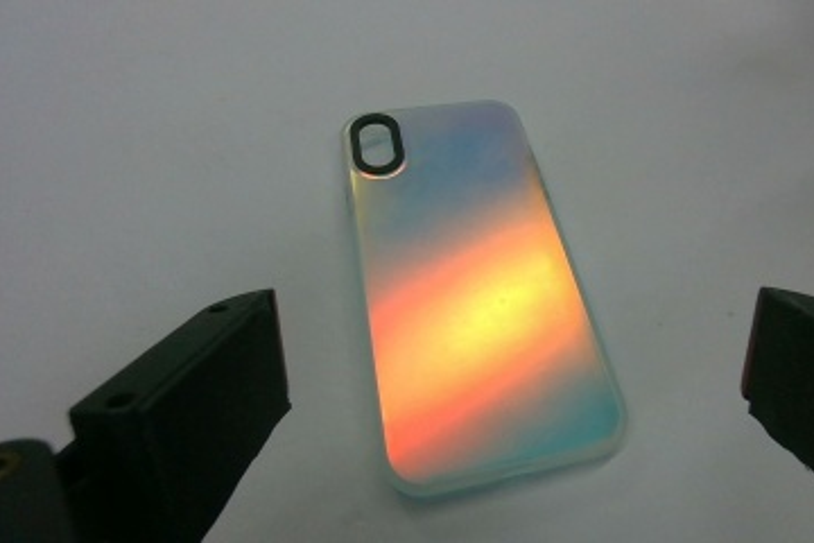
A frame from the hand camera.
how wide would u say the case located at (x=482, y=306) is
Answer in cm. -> Best guess: 8cm.
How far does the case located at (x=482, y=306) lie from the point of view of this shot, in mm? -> It's about 171mm away.
